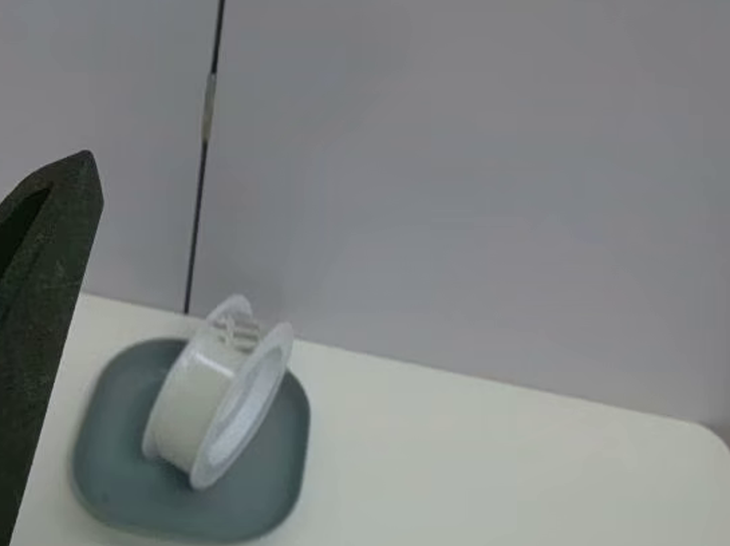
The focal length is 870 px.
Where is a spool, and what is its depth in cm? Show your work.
Location: (214, 392)
Edge pixels: (174, 466), (258, 326)
Span in pixels = √((258 - 174)² + (466 - 326)²) = 163 px
Real span ≈ 8.9 cm
Depth = focal length × real span / span in pixels = 870 × 8.9 / 163 = 47.5 cm
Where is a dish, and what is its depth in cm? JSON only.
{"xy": [131, 479], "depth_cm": 52.0}
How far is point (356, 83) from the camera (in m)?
0.482
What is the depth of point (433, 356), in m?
0.628
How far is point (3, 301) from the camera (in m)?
0.088
